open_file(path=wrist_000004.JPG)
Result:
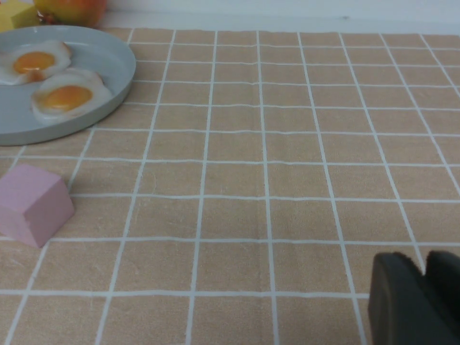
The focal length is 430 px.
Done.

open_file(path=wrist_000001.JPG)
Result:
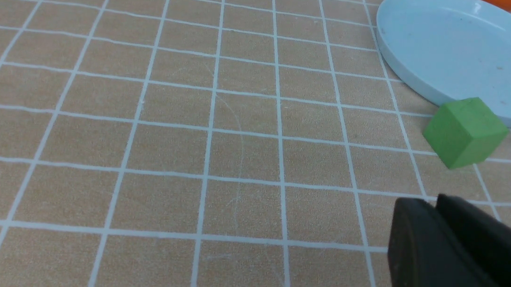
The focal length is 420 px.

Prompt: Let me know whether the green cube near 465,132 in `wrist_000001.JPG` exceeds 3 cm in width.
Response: Yes.

